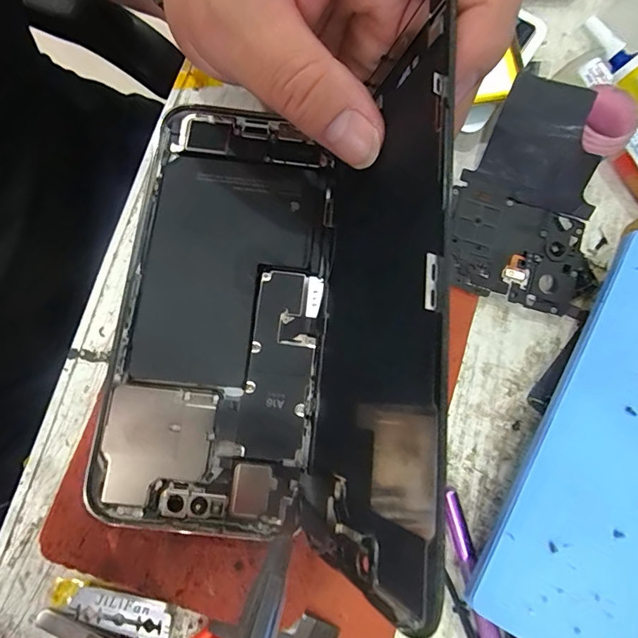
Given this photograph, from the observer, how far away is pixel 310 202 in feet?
0.576

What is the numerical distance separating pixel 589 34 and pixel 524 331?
15.8cm

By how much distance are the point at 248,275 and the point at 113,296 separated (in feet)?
0.261

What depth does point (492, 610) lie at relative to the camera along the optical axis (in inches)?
6.60

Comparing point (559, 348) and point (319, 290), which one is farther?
point (559, 348)

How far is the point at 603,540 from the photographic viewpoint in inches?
6.75

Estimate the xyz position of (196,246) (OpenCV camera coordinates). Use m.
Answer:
(-0.047, -0.028, 0.170)

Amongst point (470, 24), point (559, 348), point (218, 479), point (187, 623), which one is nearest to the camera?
point (470, 24)

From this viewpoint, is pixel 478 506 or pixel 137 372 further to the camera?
pixel 478 506

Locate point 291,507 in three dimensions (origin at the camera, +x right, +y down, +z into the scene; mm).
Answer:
(-10, 64, 153)

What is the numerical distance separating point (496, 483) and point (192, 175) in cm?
18.4

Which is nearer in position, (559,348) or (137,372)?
(137,372)

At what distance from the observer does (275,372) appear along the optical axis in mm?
162

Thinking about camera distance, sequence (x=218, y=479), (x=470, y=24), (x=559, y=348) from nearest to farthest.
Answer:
(x=470, y=24) → (x=218, y=479) → (x=559, y=348)

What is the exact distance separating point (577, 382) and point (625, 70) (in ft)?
0.516

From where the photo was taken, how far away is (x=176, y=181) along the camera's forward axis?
17.4 cm

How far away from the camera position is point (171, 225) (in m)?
0.171

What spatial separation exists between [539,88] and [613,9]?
0.088m

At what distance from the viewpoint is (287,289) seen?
0.169 meters

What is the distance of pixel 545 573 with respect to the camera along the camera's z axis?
0.169 metres

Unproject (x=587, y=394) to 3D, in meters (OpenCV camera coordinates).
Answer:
(0.107, 0.030, 0.179)

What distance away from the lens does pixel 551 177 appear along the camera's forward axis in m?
0.203

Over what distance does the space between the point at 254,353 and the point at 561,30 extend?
0.240m
